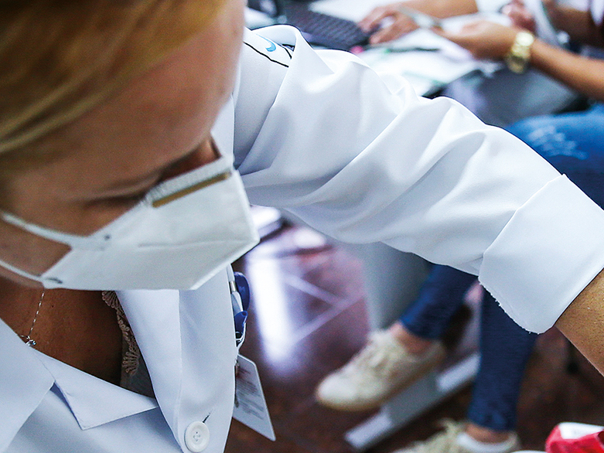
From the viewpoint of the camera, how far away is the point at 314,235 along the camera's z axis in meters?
3.08

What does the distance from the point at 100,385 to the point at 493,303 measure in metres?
1.22

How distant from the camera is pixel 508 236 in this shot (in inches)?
35.0

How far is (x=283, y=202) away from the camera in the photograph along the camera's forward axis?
3.28 ft

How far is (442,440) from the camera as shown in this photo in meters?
2.04

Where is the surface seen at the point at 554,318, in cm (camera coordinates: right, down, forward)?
(27, 10, 87)

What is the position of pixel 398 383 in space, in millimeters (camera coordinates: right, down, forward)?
(247, 401, 2148)

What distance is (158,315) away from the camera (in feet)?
3.02

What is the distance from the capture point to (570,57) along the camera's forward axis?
203 cm

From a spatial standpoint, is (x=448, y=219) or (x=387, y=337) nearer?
(x=448, y=219)

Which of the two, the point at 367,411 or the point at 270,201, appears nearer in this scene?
the point at 270,201

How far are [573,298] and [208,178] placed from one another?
1.32 feet

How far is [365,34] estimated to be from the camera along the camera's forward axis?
232 cm

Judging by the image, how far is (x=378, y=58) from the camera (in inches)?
86.2

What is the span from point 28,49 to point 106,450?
0.45 metres

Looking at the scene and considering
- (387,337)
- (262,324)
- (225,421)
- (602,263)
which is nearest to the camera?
(602,263)

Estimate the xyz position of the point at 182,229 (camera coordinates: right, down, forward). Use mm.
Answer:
(-97, 3, 728)

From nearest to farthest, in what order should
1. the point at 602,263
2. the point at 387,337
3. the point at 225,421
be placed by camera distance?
the point at 602,263 < the point at 225,421 < the point at 387,337

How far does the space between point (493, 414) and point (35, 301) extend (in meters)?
1.33

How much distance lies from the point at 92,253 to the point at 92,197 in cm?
6

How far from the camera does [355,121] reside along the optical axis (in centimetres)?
94

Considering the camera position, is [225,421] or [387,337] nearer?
[225,421]

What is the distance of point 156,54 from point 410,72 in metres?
1.59
